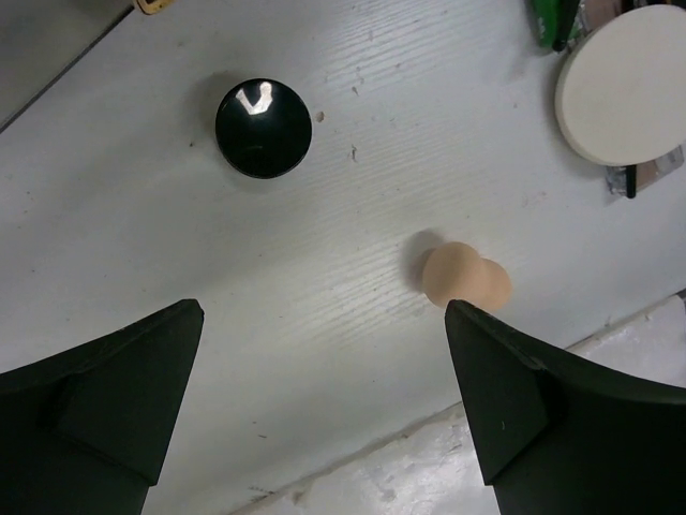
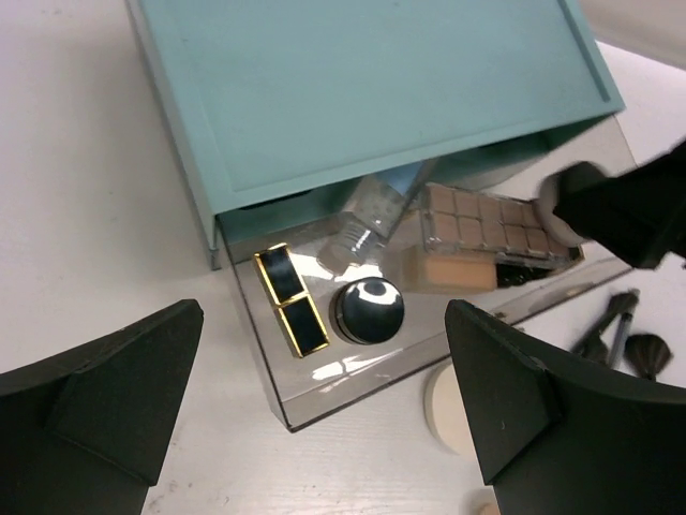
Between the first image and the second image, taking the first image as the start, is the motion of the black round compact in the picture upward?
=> no
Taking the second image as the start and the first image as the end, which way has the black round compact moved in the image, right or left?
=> left
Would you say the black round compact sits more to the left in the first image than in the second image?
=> yes
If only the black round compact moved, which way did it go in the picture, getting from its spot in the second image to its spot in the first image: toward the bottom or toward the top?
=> toward the top
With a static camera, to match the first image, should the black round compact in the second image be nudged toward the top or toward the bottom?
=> toward the top
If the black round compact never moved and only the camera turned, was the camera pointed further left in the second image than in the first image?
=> yes
